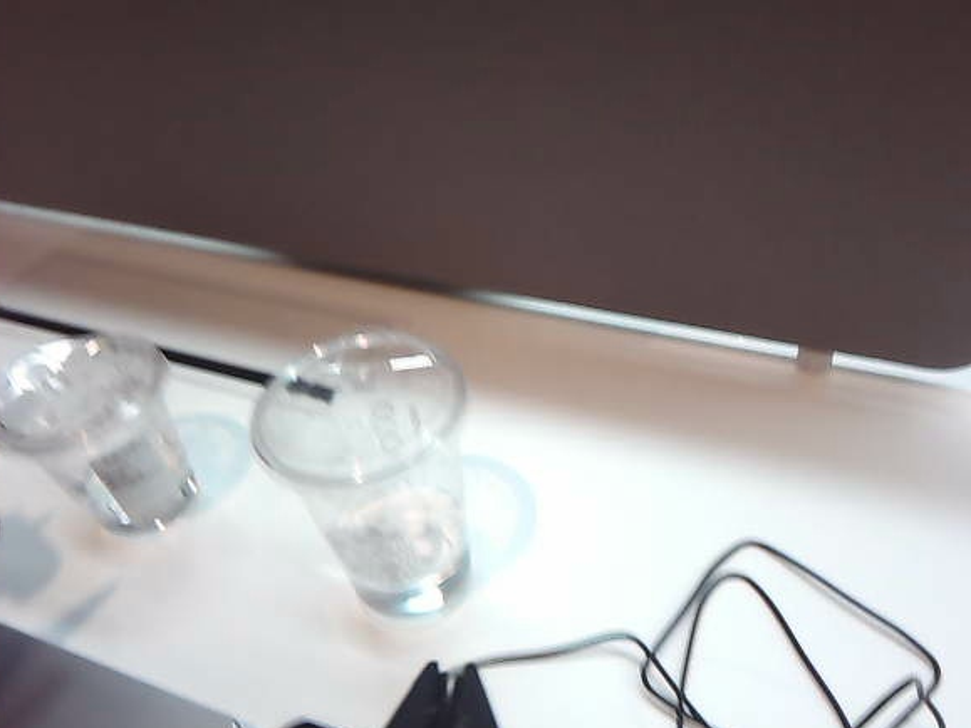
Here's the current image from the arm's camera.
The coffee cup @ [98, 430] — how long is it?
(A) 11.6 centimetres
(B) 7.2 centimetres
(A) 11.6 centimetres
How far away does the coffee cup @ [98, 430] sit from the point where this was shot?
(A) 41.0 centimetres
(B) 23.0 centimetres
(A) 41.0 centimetres
